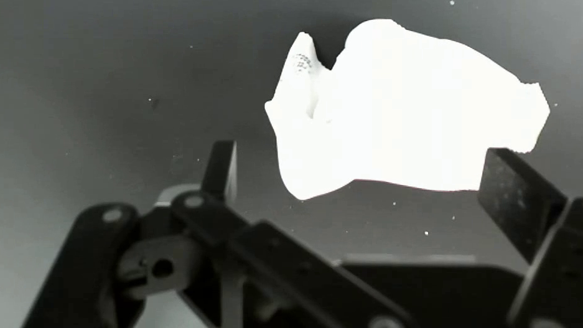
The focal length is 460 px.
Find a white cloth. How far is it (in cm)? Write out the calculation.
Location: (395, 118)
Opposite edges: (267, 113), (544, 97)
Size in pixels = sqrt((544 - 267)^2 + (113 - 97)^2) = 277 px
Real size ≈ 18.7 cm
Distance = focal length * real size / size in pixels = 460 * 18.7 / 277 = 31.1 cm
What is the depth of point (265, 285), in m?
0.08
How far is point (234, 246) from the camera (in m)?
0.09
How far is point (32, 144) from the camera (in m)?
0.36
